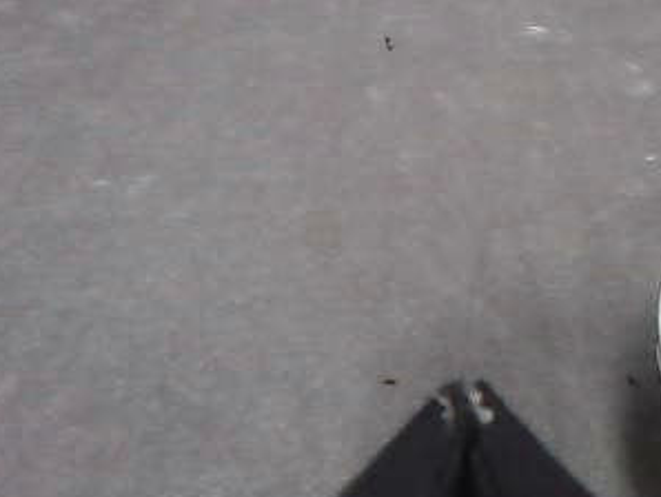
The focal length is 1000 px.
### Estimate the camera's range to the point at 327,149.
42.7 centimeters

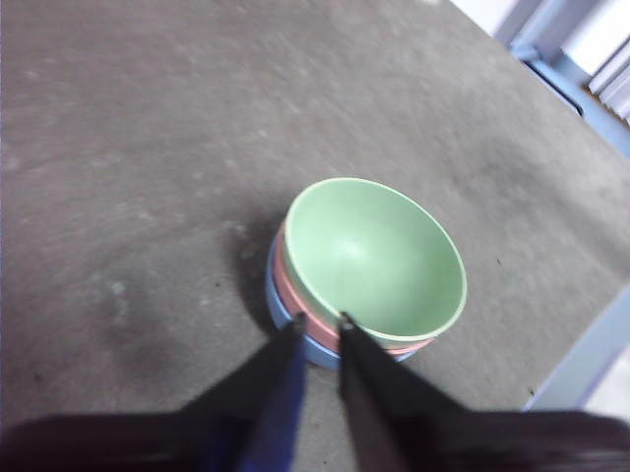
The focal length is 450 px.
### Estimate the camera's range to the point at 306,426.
35.5 centimeters

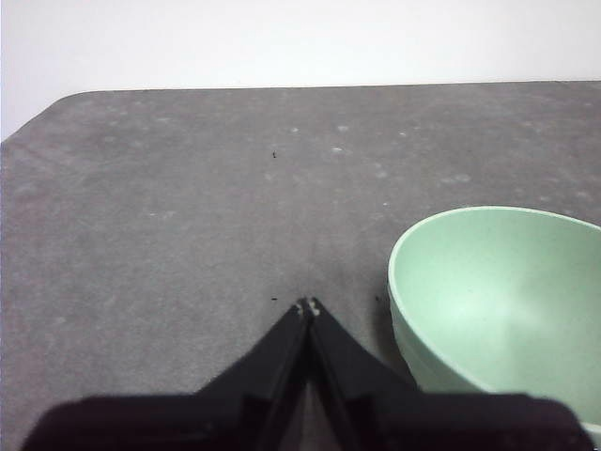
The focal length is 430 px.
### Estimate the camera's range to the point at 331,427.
8.9 centimeters

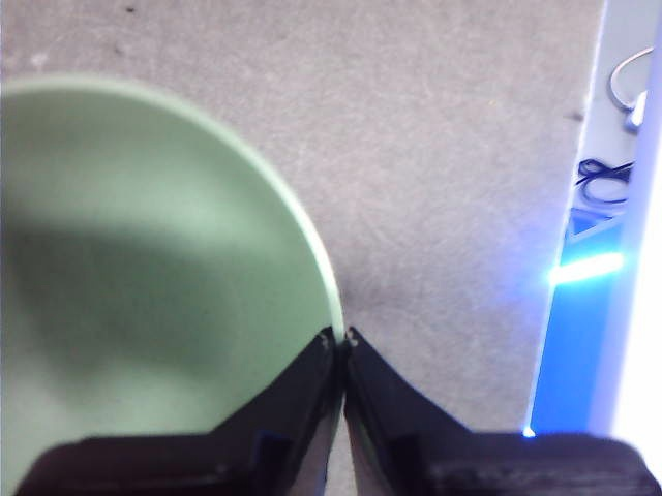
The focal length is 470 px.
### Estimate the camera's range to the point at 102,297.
17.3 centimeters

